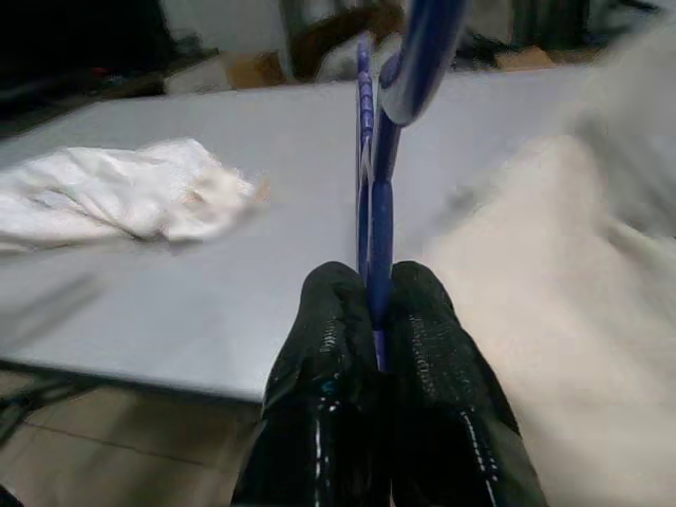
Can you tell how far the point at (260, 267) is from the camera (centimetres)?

~34.0 centimetres.

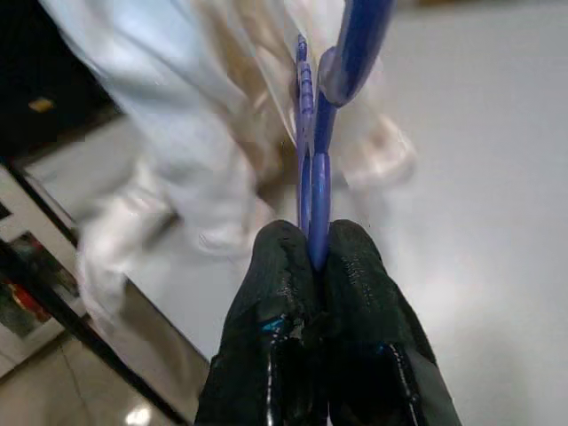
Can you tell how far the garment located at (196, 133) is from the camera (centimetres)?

~21.9 centimetres.

